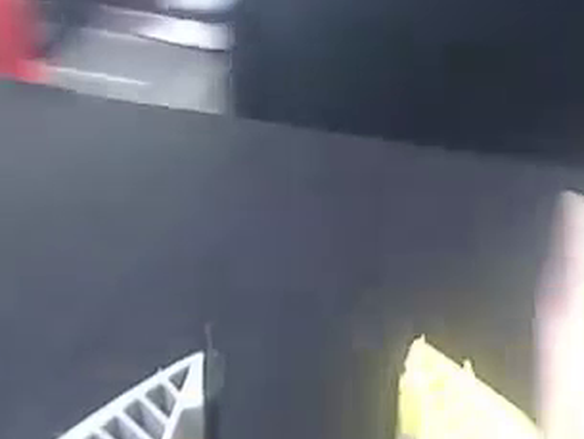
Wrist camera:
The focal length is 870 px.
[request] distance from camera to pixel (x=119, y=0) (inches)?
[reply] 82.8 inches
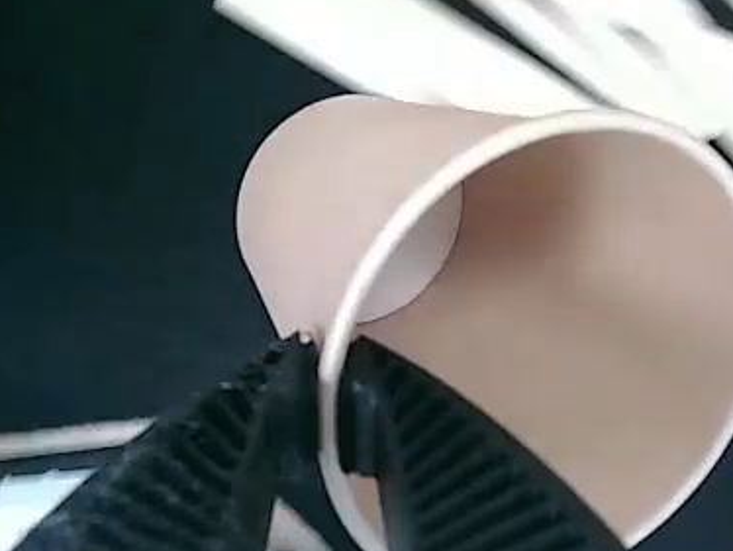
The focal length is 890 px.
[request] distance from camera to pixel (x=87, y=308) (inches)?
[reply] 9.1 inches
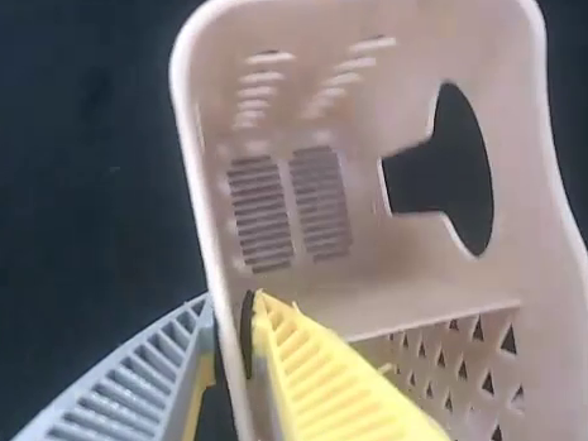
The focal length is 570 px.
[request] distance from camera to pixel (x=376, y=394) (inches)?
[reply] 3.8 inches
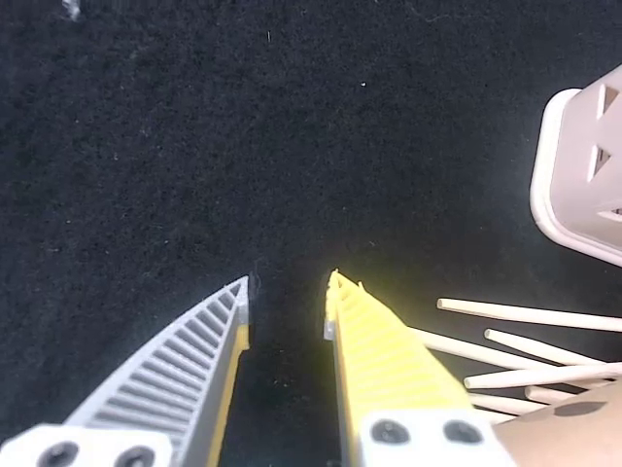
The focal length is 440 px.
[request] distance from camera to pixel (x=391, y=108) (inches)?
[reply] 7.0 inches
